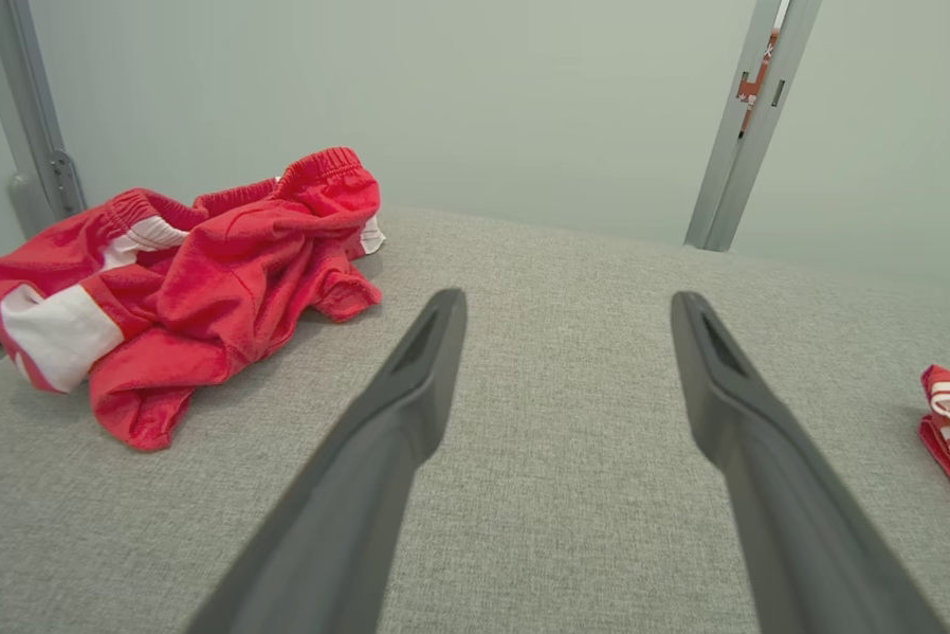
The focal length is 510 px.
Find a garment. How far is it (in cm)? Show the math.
Position in the image: (154, 294)
Endpoints: (31, 380), (376, 184)
Span in pixels = sqrt((376 - 31)^2 + (380 - 184)^2) = 397 px
Real span: about 20.6 cm
Depth = focal length * real span / span in pixels = 510 * 20.6 / 397 = 26.5 cm
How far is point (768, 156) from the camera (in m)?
0.737
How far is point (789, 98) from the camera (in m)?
0.698
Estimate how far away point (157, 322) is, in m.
0.251
